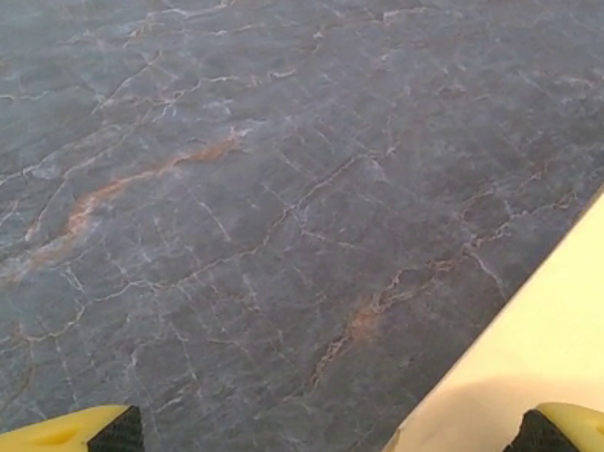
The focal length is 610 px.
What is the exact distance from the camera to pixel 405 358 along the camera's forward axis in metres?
0.218

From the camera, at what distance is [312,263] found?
237mm

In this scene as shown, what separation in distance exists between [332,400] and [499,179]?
14.0cm

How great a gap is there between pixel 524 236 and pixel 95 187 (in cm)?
18.2

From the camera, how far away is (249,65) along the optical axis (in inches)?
12.01

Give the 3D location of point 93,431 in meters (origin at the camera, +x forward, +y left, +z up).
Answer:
(0.081, 0.027, -0.027)

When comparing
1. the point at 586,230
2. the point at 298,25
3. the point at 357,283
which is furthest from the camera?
the point at 298,25

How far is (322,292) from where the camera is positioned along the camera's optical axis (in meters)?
0.229

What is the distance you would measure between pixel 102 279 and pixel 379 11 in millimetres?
233

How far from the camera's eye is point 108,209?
237 millimetres

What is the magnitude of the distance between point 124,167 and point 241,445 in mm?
123

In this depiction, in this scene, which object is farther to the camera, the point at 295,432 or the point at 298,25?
the point at 298,25

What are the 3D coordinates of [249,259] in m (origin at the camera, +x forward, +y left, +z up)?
(0.233, 0.020, -0.013)

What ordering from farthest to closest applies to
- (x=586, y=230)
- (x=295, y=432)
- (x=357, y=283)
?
(x=357, y=283), (x=295, y=432), (x=586, y=230)

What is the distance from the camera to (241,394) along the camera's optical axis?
200 millimetres

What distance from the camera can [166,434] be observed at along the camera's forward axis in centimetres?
18.9

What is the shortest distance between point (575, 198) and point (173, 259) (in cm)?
18.9

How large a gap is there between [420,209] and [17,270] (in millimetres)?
160

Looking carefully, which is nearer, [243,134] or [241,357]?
[241,357]

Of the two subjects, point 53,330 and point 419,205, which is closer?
point 53,330

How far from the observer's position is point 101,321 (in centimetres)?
20.8

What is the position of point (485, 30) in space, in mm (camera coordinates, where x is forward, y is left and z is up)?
(364, -113, 120)

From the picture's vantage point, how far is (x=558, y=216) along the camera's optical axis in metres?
0.274
